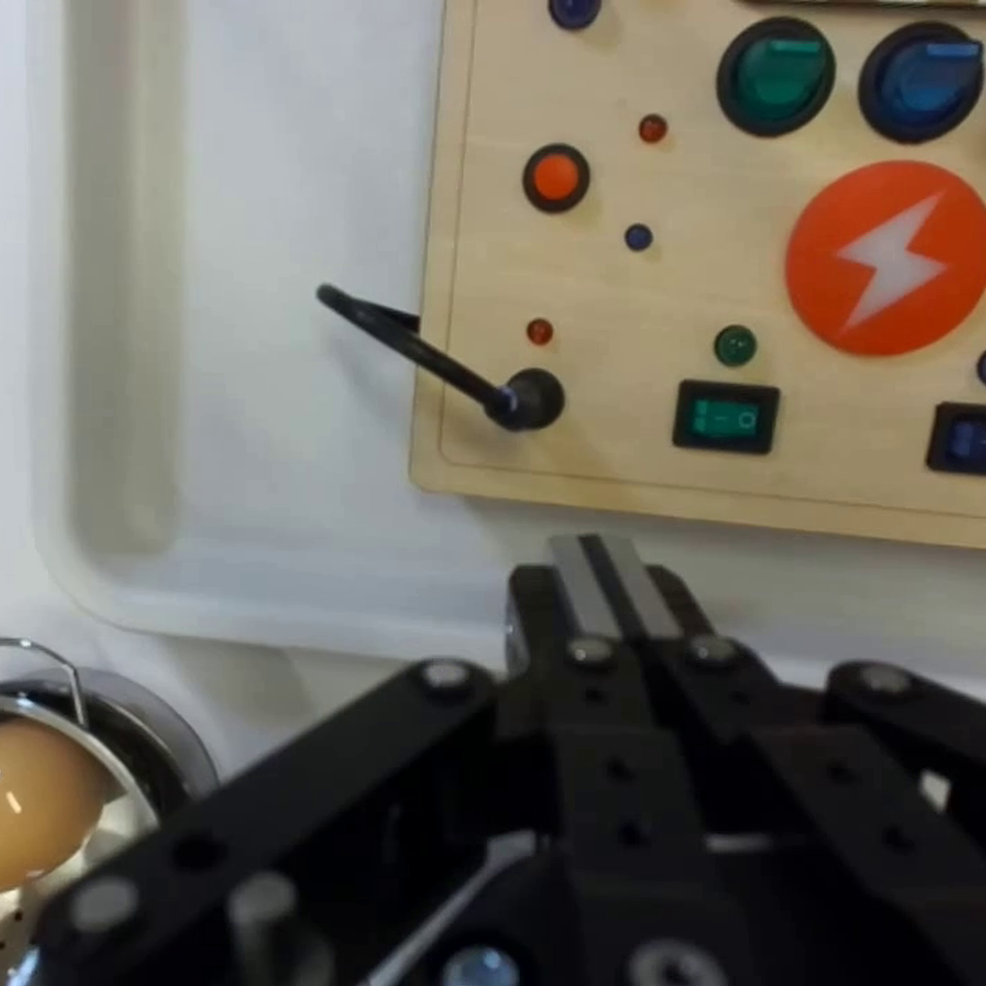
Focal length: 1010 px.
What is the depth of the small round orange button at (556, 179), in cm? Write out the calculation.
True size ~ 1.4 cm
Opposite edges: (556, 144), (556, 211)
Size in pixels = 211 - 144 = 67 px
Depth = focal length * true size / size in pixels = 1010 * 1.4 / 67 = 21.1 cm
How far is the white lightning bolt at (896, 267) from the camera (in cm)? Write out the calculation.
True size ~ 1.5 cm
Opposite edges: (873, 229), (911, 292)
Size in pixels = sqrt((911 - 873)**2 + (292 - 229)**2) = 74 px
Depth = focal length * true size / size in pixels = 1010 * 1.5 / 74 = 20.5 cm
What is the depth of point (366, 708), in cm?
11.6
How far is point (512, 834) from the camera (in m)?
0.129
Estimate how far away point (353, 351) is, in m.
0.268
